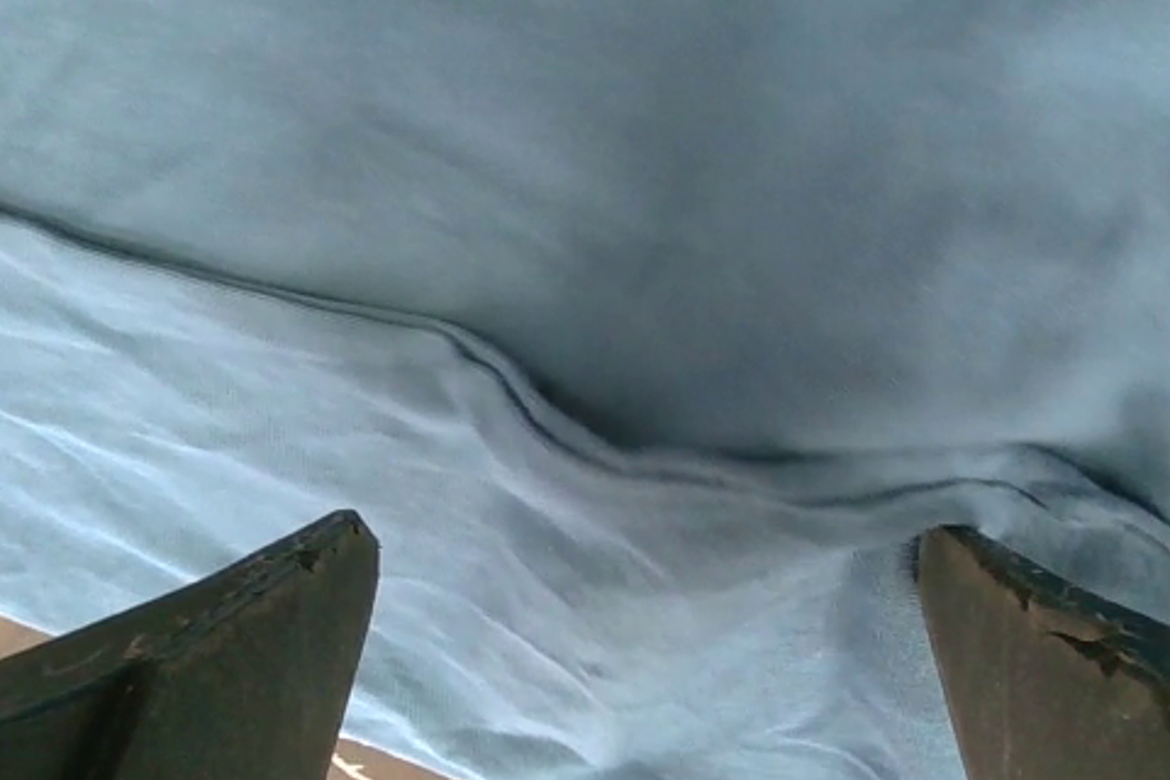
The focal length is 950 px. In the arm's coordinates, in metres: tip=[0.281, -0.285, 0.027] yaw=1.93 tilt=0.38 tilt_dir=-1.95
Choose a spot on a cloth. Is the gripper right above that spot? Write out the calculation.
Cloth: pixel (681, 188)
Where the gripper would land: (663, 504)
Error right in the image ≈ 0.000 m
Error up in the image ≈ 0.052 m
Image right, in the arm's axes = (cos(yaw), sin(yaw)) = (cos(1.93), sin(1.93)) = (-0.352, 0.936)
Image up, in the arm's axes = (-sin(yaw), cos(yaw)) = (-0.936, -0.352)
Move = error right · image right + error up · image up = 0.000 · (-0.352, 0.936) + 0.052 · (-0.936, -0.352) = (-0.049, -0.018) m
New position = tip + move = (0.281, -0.285) + (-0.049, -0.018) = (0.232, -0.303) m
Distance to move = √((-0.049)² + (-0.018)²) = 0.052 m
Lined up (within 0.02 m)? 0.052 ≥ 0.02, so no
